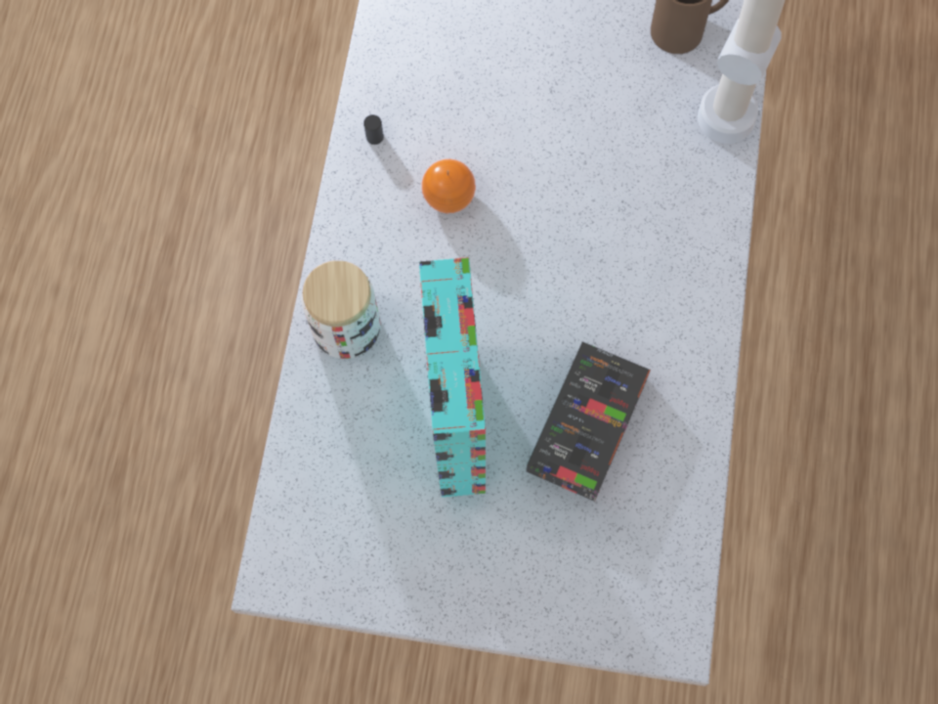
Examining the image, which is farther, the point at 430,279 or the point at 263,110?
the point at 263,110

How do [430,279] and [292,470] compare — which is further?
[292,470]

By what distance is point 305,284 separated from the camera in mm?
1581

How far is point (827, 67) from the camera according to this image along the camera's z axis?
2.85 meters

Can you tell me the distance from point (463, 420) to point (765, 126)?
1.66 meters

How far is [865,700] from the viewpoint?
7.951 ft

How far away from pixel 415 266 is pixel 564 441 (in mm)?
303

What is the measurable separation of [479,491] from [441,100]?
0.54 meters

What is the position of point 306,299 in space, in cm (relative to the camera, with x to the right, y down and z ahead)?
(-18.9, -6.1, 157.4)

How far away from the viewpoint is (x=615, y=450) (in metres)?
1.60

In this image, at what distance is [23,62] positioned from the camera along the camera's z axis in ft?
9.45

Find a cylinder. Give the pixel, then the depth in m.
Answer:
[373, 129], 1.740 m

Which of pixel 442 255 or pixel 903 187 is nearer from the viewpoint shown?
pixel 442 255

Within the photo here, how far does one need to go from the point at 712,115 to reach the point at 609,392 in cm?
40.2

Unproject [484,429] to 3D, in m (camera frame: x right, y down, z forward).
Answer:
(0.015, 0.078, 1.361)

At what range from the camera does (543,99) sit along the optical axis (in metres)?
1.80

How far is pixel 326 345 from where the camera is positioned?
164.0 centimetres

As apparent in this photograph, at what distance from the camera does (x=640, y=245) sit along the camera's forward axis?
1.73 meters
